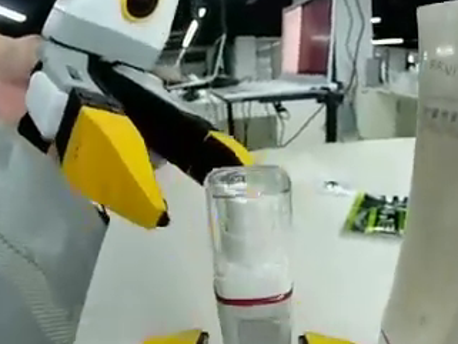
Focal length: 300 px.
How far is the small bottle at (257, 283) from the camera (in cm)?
10.1
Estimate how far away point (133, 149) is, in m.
0.091
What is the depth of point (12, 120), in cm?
15.9
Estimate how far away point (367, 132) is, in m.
3.736
